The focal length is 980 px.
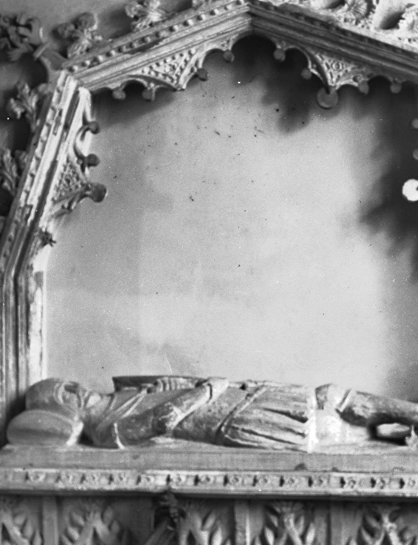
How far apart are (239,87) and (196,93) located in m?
0.20

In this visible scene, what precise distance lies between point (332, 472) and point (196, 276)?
120 centimetres

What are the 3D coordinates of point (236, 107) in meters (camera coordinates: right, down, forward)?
(0.13, -0.78, 4.62)

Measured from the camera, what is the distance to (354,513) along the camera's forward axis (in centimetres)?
403

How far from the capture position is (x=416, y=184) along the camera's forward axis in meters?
4.29

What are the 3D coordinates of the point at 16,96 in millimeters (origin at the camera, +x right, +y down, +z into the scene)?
(-877, -803, 4523)

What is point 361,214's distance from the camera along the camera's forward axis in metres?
4.55

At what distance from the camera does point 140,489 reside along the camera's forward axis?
4.02 m

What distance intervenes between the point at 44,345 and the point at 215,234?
3.19 feet

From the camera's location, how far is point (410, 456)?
3.96 m

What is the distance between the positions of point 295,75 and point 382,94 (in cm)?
41

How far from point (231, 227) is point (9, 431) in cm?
139

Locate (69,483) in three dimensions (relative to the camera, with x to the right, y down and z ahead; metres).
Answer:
(-0.58, 0.88, 4.07)

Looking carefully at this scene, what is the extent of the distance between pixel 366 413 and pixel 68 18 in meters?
2.25

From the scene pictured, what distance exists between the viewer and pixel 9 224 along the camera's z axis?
4444 millimetres

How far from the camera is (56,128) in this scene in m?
4.45

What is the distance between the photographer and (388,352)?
4.52m

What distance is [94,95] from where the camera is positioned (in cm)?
460
